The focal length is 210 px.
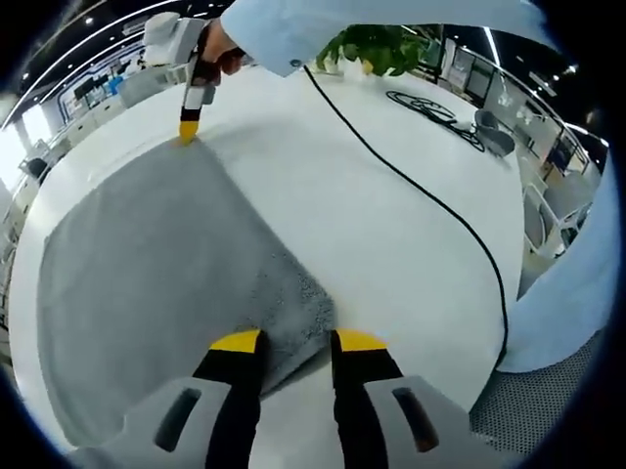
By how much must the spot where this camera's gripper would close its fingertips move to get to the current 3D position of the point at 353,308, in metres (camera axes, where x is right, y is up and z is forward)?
(0.035, 0.002, 0.013)

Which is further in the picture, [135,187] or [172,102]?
[172,102]

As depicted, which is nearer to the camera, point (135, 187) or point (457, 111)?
point (135, 187)

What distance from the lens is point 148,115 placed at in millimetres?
378

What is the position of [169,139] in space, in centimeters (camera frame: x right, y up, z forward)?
(-23.4, 16.9, 26.9)

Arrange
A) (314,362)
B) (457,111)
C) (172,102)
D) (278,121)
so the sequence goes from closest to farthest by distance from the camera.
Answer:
(314,362)
(278,121)
(172,102)
(457,111)

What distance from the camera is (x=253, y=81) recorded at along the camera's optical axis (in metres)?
0.478

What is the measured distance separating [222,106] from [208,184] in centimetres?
28.1

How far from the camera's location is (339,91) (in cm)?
42.6

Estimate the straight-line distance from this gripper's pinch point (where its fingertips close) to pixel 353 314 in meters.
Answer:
0.037

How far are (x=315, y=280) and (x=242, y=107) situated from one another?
14.37 inches

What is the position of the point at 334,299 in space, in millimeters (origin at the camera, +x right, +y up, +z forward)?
(19, -43, 140)

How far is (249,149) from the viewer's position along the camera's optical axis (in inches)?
9.43

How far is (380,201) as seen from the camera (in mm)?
197

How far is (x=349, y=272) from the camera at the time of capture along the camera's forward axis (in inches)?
6.00

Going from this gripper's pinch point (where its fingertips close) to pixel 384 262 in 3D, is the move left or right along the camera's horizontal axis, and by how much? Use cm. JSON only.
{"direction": "right", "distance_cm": 6.6}

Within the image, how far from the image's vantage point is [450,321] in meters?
0.129

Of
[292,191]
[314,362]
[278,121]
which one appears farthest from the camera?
[278,121]

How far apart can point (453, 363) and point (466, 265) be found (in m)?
0.098

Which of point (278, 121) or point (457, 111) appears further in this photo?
point (457, 111)

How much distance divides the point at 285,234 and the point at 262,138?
165 millimetres

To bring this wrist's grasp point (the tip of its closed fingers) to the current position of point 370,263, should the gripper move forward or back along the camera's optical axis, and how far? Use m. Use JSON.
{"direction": "forward", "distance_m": 0.033}

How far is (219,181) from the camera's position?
19.8cm

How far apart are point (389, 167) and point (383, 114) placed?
0.210 m

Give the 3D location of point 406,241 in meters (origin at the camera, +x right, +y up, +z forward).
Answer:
(0.089, -0.003, 0.171)

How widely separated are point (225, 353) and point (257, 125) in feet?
1.007

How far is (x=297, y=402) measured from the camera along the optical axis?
0.324ft
